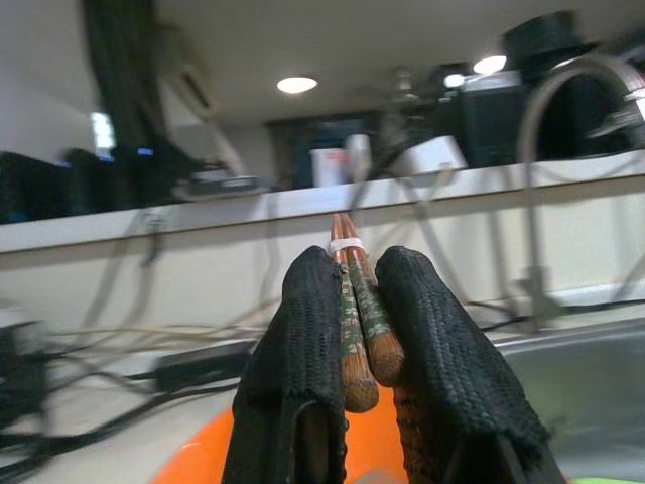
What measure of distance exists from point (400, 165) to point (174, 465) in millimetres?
472

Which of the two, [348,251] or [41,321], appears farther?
[41,321]

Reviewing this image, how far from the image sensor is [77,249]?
0.57 meters

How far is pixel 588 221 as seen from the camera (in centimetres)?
63.5

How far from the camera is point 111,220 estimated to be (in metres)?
0.55

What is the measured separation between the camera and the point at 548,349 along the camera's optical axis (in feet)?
1.73

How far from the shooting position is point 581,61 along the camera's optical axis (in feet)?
1.43

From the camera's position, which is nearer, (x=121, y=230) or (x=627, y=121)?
(x=627, y=121)

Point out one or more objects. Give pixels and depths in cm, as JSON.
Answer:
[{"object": "chopsticks", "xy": [354, 303], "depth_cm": 8.6}]

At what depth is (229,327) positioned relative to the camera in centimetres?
58.1

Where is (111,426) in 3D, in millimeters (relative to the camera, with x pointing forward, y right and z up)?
(422, -226, -192)

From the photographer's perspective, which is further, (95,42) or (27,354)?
(95,42)

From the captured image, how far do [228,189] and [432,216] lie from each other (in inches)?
11.91

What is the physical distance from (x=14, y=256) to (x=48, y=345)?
13.7 cm

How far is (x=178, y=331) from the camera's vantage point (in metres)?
0.57

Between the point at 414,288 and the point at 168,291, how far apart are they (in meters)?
0.57

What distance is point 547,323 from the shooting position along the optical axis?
551mm

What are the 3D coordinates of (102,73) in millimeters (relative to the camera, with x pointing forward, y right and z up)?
(696, -389, 293)
